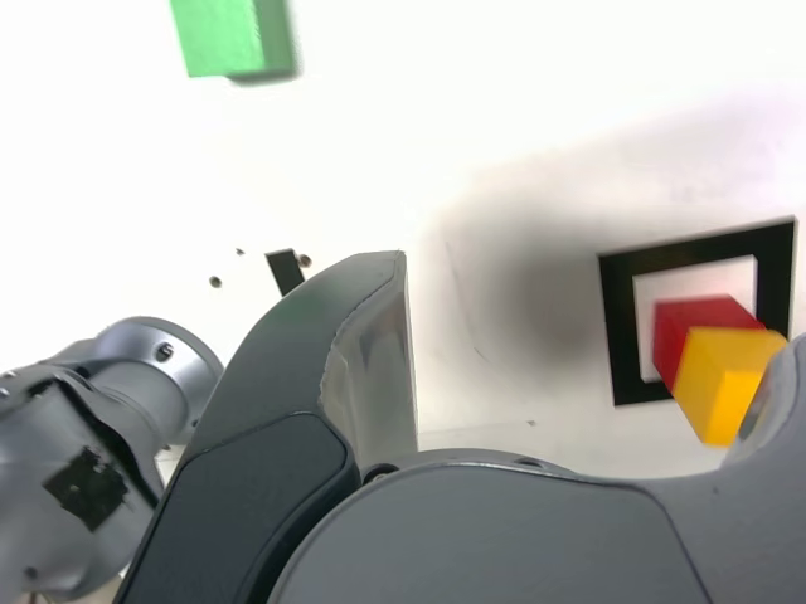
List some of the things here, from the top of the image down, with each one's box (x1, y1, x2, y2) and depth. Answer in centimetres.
1. green block: [171, 0, 296, 77]; 21.4 cm
2. red block: [654, 296, 766, 391]; 26.0 cm
3. yellow block: [673, 327, 787, 445]; 21.1 cm

